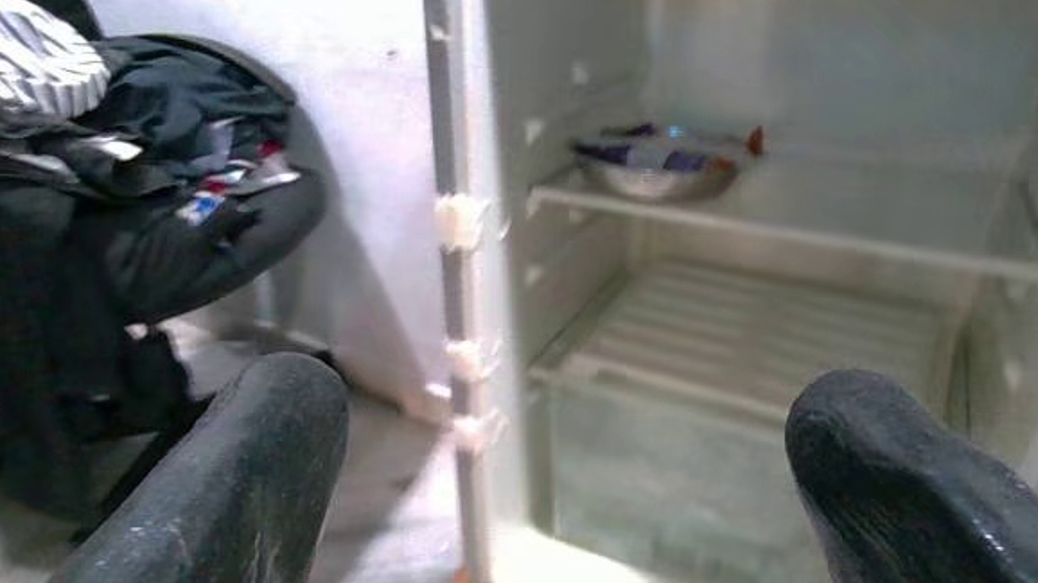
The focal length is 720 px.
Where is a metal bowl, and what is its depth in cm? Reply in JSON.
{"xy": [645, 185], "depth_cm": 56.8}
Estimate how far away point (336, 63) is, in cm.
112.1
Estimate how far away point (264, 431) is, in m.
0.078
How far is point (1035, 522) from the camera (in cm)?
6.4
